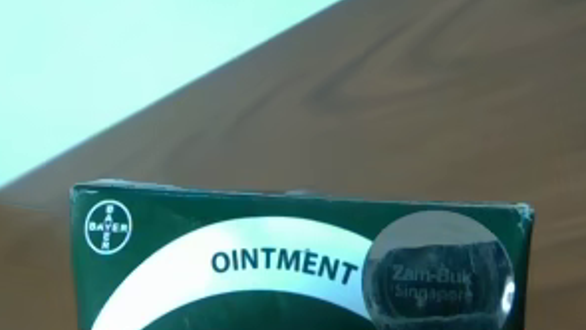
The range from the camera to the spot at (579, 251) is 31.9 centimetres.
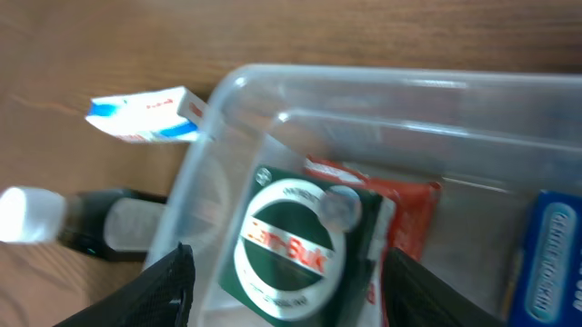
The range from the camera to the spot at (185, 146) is 27.6 centimetres.
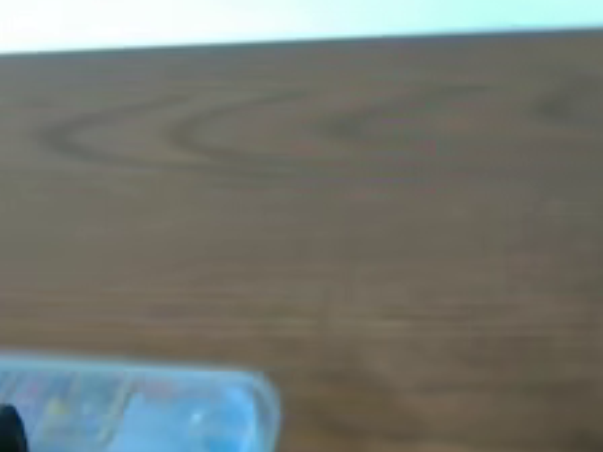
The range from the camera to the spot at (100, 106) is 63.7 centimetres.
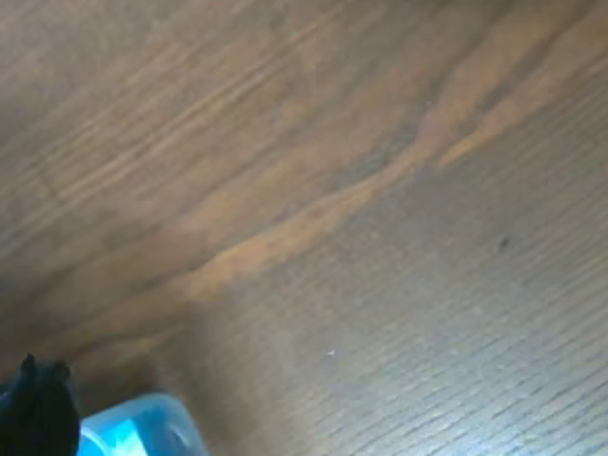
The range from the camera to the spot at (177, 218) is 33.4 centimetres.
